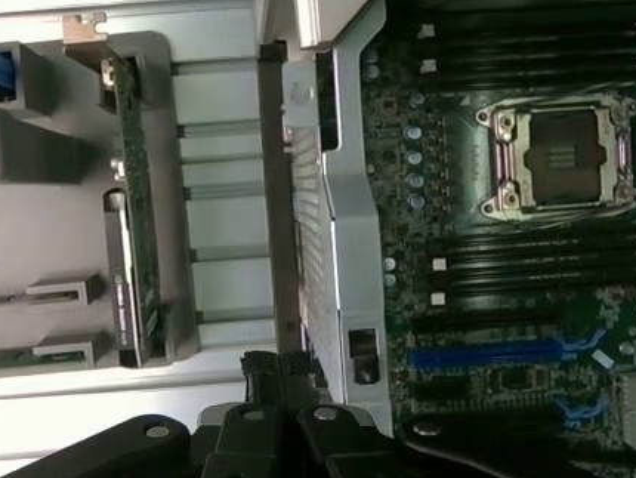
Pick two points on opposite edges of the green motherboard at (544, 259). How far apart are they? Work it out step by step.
Physical span ~ 26.3 cm
Edges: (544, 11), (544, 441)
Span in pixels = 441 - 11 = 430 px
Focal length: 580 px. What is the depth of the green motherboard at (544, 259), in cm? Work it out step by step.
Distance from the camera = focal length * physical span / span in pixels = 580 * 26.3 / 430 = 35.5 cm
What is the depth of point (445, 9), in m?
0.344
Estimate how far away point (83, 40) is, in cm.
24.4
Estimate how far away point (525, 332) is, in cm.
35.5
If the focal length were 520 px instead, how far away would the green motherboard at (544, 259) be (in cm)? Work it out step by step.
Distance from the camera = focal length * physical span / span in pixels = 520 * 26.3 / 430 = 31.8 cm
